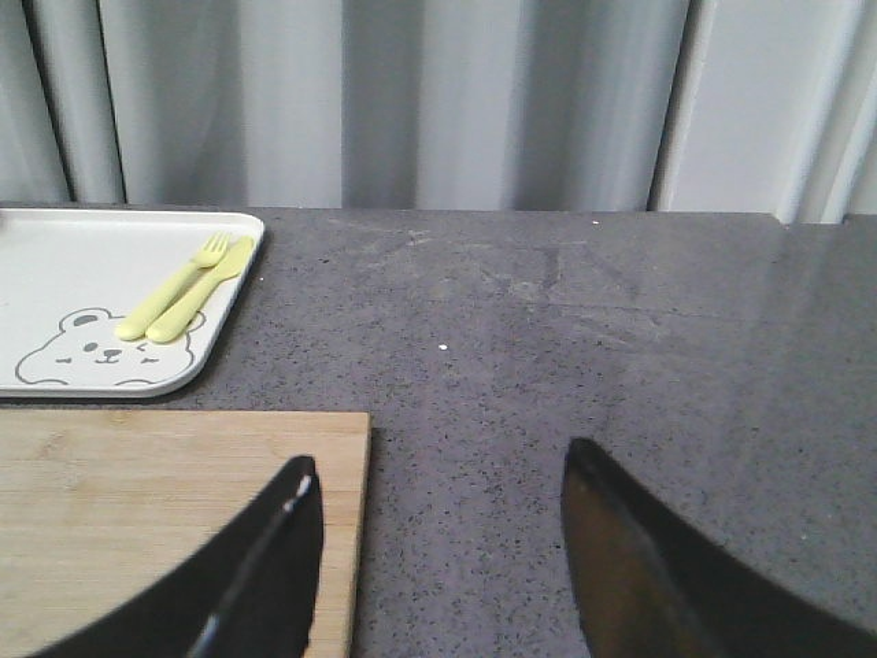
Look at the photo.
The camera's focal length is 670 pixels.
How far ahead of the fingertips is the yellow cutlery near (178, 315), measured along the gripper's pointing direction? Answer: 36.7 centimeters
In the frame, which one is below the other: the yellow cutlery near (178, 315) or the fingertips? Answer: the fingertips
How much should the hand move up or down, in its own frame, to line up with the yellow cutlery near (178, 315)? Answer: down by 10.6 centimeters
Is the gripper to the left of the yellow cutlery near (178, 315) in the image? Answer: no
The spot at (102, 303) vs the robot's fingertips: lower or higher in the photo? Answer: higher
